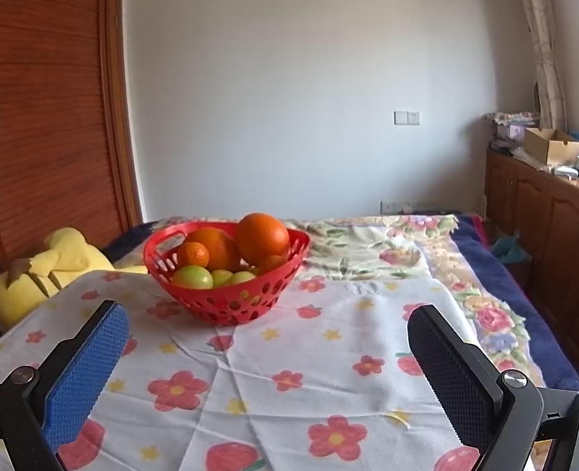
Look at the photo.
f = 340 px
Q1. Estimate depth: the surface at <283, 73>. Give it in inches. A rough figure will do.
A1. Depth: 78 in.

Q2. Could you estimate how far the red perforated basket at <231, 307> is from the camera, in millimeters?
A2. It's 410 mm away.

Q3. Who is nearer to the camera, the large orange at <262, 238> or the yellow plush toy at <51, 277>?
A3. The large orange is nearer the lens.

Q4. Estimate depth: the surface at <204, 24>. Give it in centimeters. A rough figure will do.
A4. Around 190 cm.

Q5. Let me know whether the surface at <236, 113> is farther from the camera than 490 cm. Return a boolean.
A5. false

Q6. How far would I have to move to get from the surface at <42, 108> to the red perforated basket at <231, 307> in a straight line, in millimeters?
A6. Around 1002 mm.

